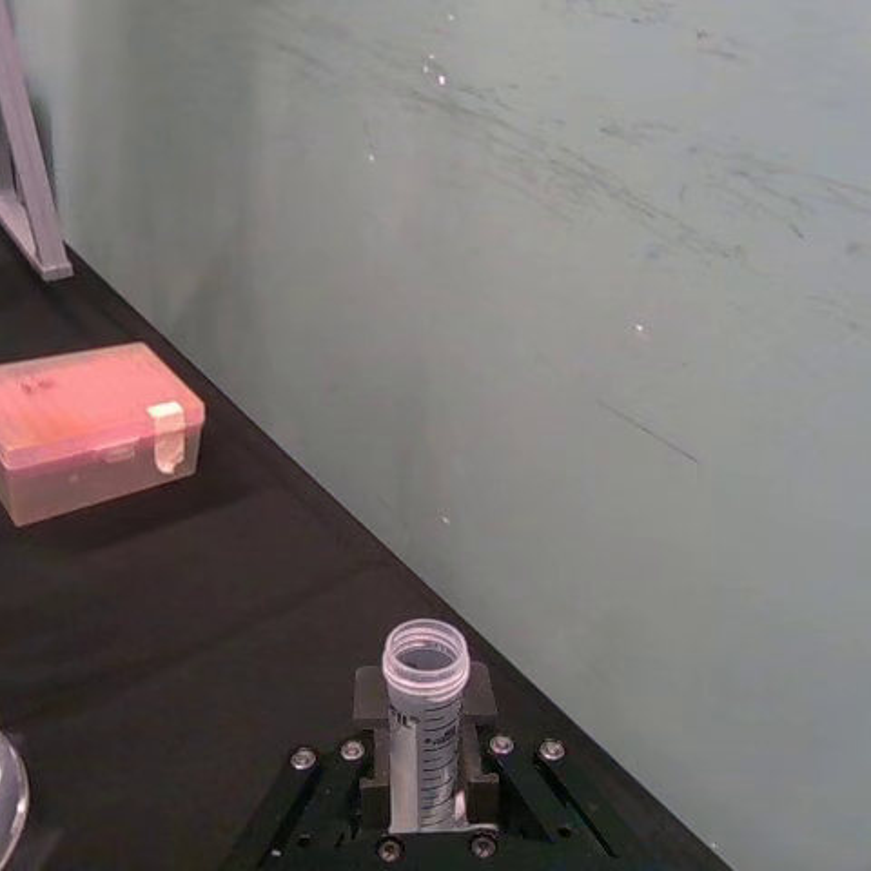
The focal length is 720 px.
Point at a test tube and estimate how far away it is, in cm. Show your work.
Position in the image: (425, 652)
Edges: (391, 725), (458, 725)
Span in pixels = 458 - 391 = 67 px
Actual span: about 1.4 cm
Depth = focal length * actual span / span in pixels = 720 * 1.4 / 67 = 15.0 cm
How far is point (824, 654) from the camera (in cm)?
62.5
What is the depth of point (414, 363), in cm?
88.3
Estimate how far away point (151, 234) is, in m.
1.267
